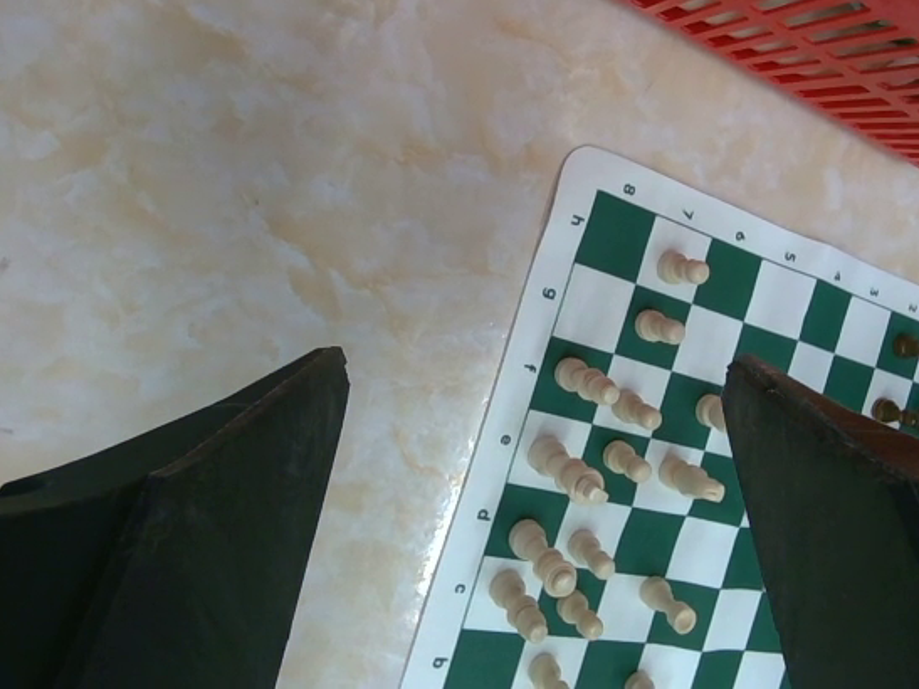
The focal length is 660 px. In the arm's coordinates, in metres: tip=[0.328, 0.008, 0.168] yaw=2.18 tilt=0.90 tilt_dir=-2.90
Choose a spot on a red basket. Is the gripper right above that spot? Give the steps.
Red basket: pixel (892, 4)
Going straight down, the gripper lands at: (393, 314)
Error right in the image ≈ 0.147 m
Error up in the image ≈ 0.112 m
Image right, in the arm's axes = (cos(yaw), sin(yaw)) = (cos(2.18), sin(2.18)) = (-0.572, 0.820)
Image up, in the arm's axes = (-sin(yaw), cos(yaw)) = (-0.820, -0.572)
Move = error right × image right + error up × image up = 0.147 × (-0.572, 0.820) + 0.112 × (-0.820, -0.572) = (-0.176, 0.056) m
Target = tip + move = (0.328, 0.008) + (-0.176, 0.056) = (0.152, 0.064) m
Distance to move = √((-0.176)² + 0.056²) = 0.185 m
Lined up (within 0.02 m)? 0.185 ≥ 0.02, so no
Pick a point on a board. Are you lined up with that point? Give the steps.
Board: pixel (788, 301)
Going straight down, the gripper lands at: (393, 314)
Error right in the image ≈ 0.224 m
Error up in the image ≈ -0.001 m
Image right, in the arm's axes = (cos(yaw), sin(yaw)) = (cos(2.18), sin(2.18)) = (-0.572, 0.820)
Image up, in the arm's axes = (-sin(yaw), cos(yaw)) = (-0.820, -0.572)
Move = error right × image right + error up × image up = 0.224 × (-0.572, 0.820) + (-0.001) × (-0.820, -0.572) = (-0.127, 0.184) m
Target = tip + move = (0.328, 0.008) + (-0.127, 0.184) = (0.201, 0.192) m
Distance to move = √((-0.127)² + 0.184²) = 0.224 m
Lined up (within 0.02 m)? 0.224 ≥ 0.02, so no
